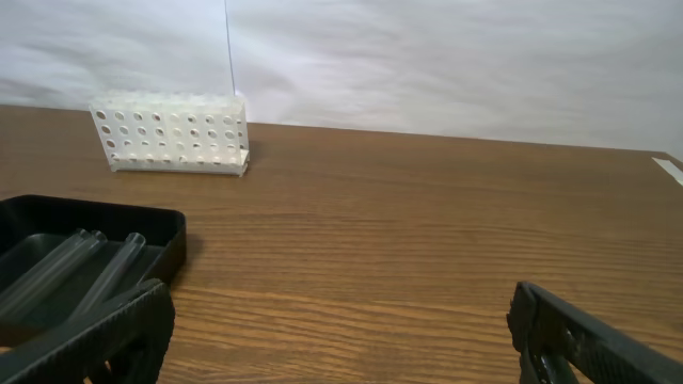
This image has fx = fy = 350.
Question: In a per-half count of items, which half's total, left or right, does the test tube at <108, 281> add to?
Answer: Left.

Question: If this photo were rotated a quarter turn clockwise, which part would the white rack at <176, 132> end up in, top or bottom?
Answer: Top.

